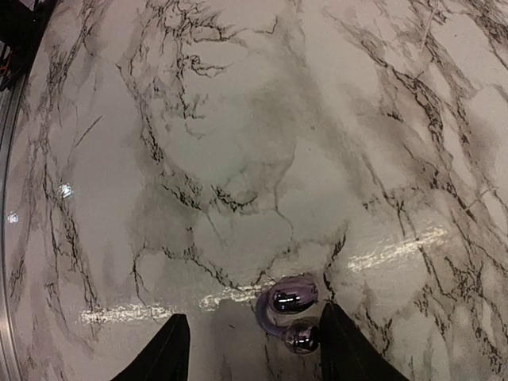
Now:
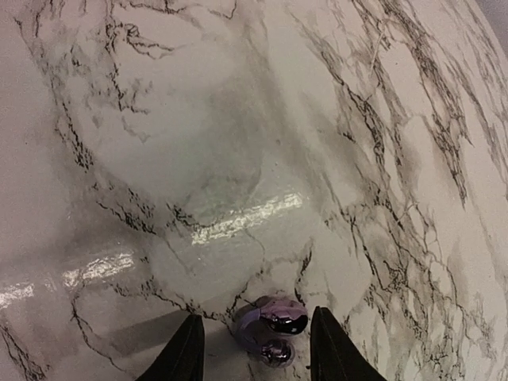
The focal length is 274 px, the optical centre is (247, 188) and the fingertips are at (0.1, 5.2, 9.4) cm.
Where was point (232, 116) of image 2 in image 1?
[270, 111]
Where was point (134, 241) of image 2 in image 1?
[184, 214]
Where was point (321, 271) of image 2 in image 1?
[356, 259]
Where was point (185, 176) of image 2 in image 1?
[227, 163]
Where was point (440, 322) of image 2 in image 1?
out of view
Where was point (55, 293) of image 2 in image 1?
[124, 251]
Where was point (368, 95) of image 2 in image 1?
[419, 72]
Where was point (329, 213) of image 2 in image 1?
[368, 195]
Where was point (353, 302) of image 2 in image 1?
[398, 304]
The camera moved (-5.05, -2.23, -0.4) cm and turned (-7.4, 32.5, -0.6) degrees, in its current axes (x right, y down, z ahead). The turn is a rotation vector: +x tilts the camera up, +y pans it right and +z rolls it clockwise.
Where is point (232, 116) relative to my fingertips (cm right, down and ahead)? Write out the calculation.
In image 1: (270, 111)
Lens distortion: small
With the camera's turn undone = (270, 111) rotated by (7.4, -32.5, 0.6) degrees = (101, 57)
Shift in x = 101 - 232 = -131 px
Pixels from centre = 101 - 247 = -146 px
Depth = (focal length · move right - pixels from centre · move ahead) / shift = (274 · (-5.05) - (-146) · (-0.4)) / (-131) = (-1383.7 - 58.4) / (-131) = -1442.1 / (-131) = 11.0 cm
Right of the camera = (x - centre x) · depth / focal length = (232 - 247) · 11.0 / 274 = -0.6 cm
Down from the camera = (y - centre y) · depth / focal length = (116 - 188) · 11.0 / 274 = -2.9 cm
From the fingertips = (right, down, depth) - fingertips = (-0.6, -2.9, 11.0) - (0.1, 5.2, 9.4) = (-0.7, -8.1, 1.6) cm
Between the fingers? no
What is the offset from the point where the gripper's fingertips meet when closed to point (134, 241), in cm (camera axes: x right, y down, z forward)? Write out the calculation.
In image 1: (184, 214)
Lens distortion: small
With the camera's turn undone = (184, 214) rotated by (7.4, -32.5, 0.6) degrees = (-31, 179)
Shift in x = -31 - 134 = -165 px
Pixels from centre = -31 - 247 = -278 px
Depth = (focal length · move right - pixels from centre · move ahead) / shift = (274 · (-5.05) - (-278) · (-0.4)) / (-165) = (-1383.7 - 111.2) / (-165) = -1494.9 / (-165) = 9.1 cm
Right of the camera ≈ -4.0 cm
Down from the camera ≈ 1.9 cm
From the fingertips = (right, down, depth) - fingertips = (-4.0, 1.9, 9.1) - (0.1, 5.2, 9.4) = (-4.1, -3.3, -0.3) cm
Between the fingers? no
